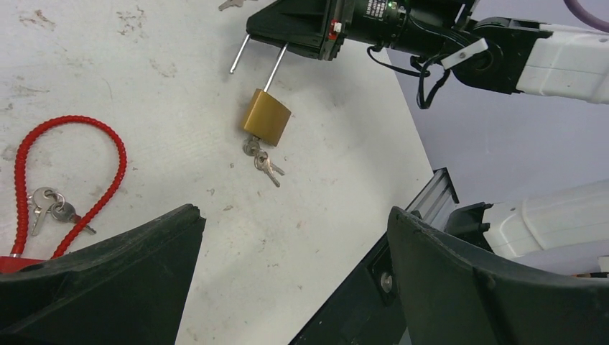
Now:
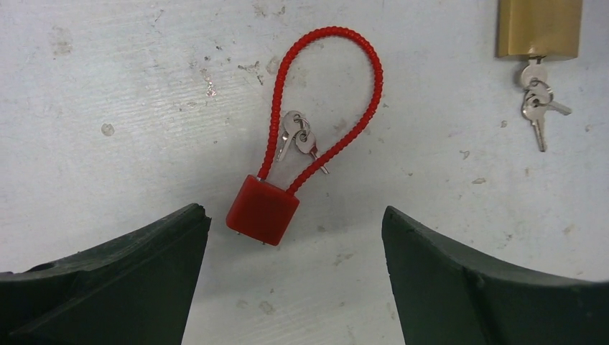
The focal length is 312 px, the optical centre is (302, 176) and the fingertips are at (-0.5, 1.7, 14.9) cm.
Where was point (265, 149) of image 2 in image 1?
[15, 226]
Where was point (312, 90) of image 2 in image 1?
[59, 167]
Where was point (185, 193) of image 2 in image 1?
out of view
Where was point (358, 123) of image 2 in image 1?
[111, 185]
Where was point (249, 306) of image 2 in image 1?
out of view
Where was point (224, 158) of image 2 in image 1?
out of view
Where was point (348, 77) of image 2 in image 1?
[94, 153]
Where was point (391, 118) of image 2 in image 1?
[142, 177]
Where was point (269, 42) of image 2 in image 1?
[0, 134]
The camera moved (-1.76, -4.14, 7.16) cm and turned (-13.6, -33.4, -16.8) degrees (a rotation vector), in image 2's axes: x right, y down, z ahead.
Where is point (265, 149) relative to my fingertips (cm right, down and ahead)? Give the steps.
Same point in image 1: (15, 226)
Lens distortion: small
With the camera's turn undone = (15, 226) rotated by (13.6, 33.4, 16.8) degrees = (256, 106)
Disparity in y = 106 − 149 = -43 px
Pixels from centre = 106 − 176 = -70 px
Depth = (focal length × move down − pixels from centre × move ahead) / disparity = (312 × (-4.14) − (-70) × 7.16) / (-43) = (-1291.68 − (-501.2)) / (-43) = -790.48 / (-43) = 18.4 cm
Right of the camera = (x − centre x) × depth / focal length = (265 − 302) × 18.4 / 312 = -2.2 cm
Down from the camera = (y − centre y) × depth / focal length = (149 − 176) × 18.4 / 312 = -1.6 cm
From the fingertips = (right, down, depth) − fingertips = (-2.2, -1.6, 18.4) − (-0.5, 1.7, 14.9) = (-1.7, -3.3, 3.5) cm
Would the fingertips close on that exact spot? no
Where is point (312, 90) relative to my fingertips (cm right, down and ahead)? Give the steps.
Same point in image 1: (59, 167)
Lens distortion: small
With the camera's turn undone = (59, 167) rotated by (13.6, 33.4, 16.8) degrees = (291, 65)
Disparity in y = 65 − 90 = -25 px
Pixels from centre = 65 − 176 = -111 px
Depth = (focal length × move down − pixels from centre × move ahead) / disparity = (312 × (-4.14) − (-111) × 7.16) / (-25) = (-1291.68 − (-794.76)) / (-25) = -496.92 / (-25) = 19.9 cm
Right of the camera = (x − centre x) × depth / focal length = (312 − 302) × 19.9 / 312 = 0.6 cm
Down from the camera = (y − centre y) × depth / focal length = (90 − 176) × 19.9 / 312 = -5.5 cm
From the fingertips = (right, down, depth) − fingertips = (0.6, -5.5, 19.9) − (-0.5, 1.7, 14.9) = (1.1, -7.2, 5.0) cm
Would the fingertips close on that exact spot? no
